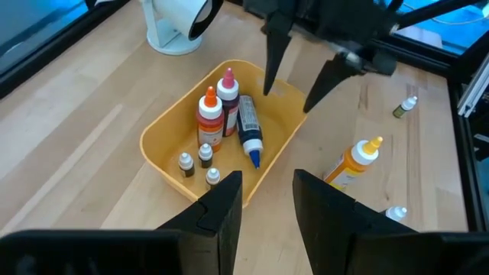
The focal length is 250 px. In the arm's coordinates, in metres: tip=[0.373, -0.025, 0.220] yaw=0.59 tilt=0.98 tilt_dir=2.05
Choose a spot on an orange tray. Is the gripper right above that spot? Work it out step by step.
Orange tray: at (164, 127)
Spot straight below the gripper: (225, 265)
Error right in the picture ≈ -0.084 m
Error up in the picture ≈ 0.135 m
Picture right, in the arm's axes = (cos(yaw), sin(yaw)) = (cos(0.59), sin(0.59)) = (0.831, 0.556)
Picture up, in the arm's axes = (-sin(yaw), cos(yaw)) = (-0.556, 0.831)
Move = error right × picture right + error up × picture up = -0.084 × (0.831, 0.556) + 0.135 × (-0.556, 0.831) = (-0.145, 0.065) m
New position = tip + move = (0.373, -0.025) + (-0.145, 0.065) = (0.228, 0.040) m
Distance to move = √((-0.145)² + 0.065²) = 0.159 m
Lined up (within 0.02 m)? 0.159 ≥ 0.02, so no
